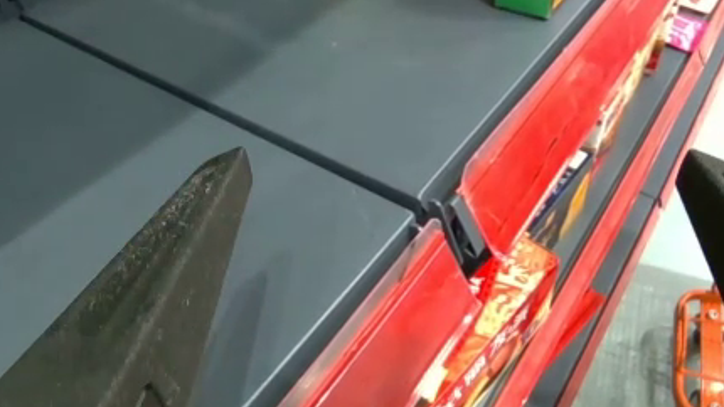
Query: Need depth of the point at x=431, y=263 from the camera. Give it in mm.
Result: 185 millimeters
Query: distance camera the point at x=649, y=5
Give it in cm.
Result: 28.2 centimeters
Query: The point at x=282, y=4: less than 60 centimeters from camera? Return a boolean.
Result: True
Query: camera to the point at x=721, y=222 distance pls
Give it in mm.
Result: 98 millimeters
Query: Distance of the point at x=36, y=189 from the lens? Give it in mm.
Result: 224 millimeters
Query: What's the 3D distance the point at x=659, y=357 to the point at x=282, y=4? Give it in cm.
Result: 79.9 centimeters
